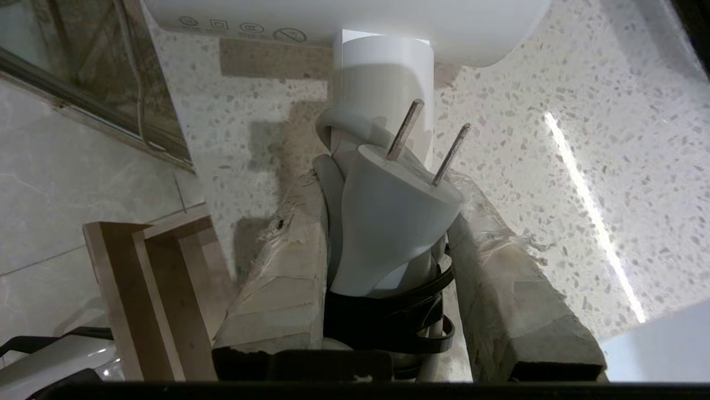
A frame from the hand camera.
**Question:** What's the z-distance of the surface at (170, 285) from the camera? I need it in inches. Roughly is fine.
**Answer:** Roughly 26 inches from the viewpoint.

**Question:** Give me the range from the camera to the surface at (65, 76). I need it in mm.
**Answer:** Roughly 878 millimeters from the viewpoint.

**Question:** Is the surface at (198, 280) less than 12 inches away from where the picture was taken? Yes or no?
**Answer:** No

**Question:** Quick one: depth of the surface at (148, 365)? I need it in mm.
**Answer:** It's roughly 549 millimeters from the lens.

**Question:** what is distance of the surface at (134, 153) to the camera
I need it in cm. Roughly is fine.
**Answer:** 97 centimeters, roughly.

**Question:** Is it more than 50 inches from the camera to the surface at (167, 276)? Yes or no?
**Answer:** No

